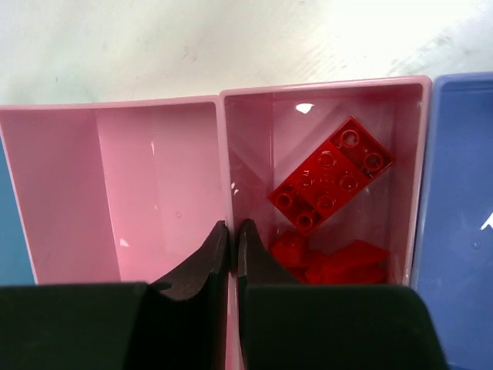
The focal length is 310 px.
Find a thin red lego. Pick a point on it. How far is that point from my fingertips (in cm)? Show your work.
Where the fingertips would meet: at (237, 226), depth ~ 14.9 cm
Thin red lego: at (350, 158), depth ~ 14.8 cm
Ahead = object depth - fingertip depth = 14.8 - 14.9 = -0.1 cm
Right of the fingertips ~ 5.5 cm
Down from the fingertips ~ -3.3 cm
Straight-line distance = sqrt(ahead**2 + right**2 + down**2) = sqrt((-0.1)**2 + 5.5**2 + (-3.3)**2) = 6.4 cm
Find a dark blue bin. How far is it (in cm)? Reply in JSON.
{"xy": [452, 269], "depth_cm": 15.9}
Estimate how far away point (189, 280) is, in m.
0.077
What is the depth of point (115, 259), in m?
0.250
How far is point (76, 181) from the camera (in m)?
0.214
